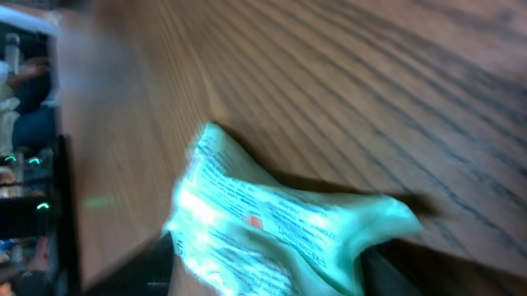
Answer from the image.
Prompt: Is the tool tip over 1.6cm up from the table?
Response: Yes

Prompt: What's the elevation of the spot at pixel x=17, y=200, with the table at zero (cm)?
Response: Approx. 6.9cm

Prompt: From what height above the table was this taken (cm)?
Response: Approx. 9.6cm

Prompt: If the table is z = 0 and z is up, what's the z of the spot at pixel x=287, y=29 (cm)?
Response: Approx. 0.0cm

